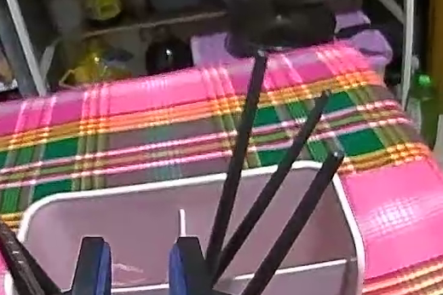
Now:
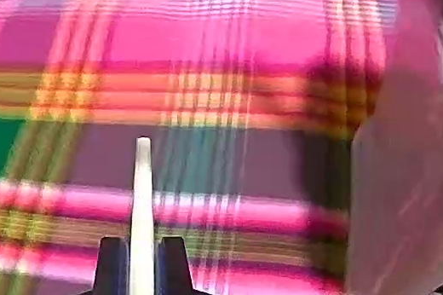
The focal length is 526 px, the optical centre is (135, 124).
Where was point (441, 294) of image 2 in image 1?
out of view
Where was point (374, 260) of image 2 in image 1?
out of view
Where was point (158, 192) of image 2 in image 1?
out of view
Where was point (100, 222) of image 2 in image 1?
out of view
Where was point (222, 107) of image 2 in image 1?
out of view
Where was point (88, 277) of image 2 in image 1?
out of view
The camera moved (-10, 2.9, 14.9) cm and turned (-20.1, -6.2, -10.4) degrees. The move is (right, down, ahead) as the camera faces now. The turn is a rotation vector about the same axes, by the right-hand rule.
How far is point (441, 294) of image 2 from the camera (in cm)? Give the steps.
Same point in image 1: out of view, so can't triangulate
Estimated depth ≈ 13.4 cm
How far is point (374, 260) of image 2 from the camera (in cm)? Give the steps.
Same point in image 1: out of view, so can't triangulate
Estimated depth ≈ 15.7 cm
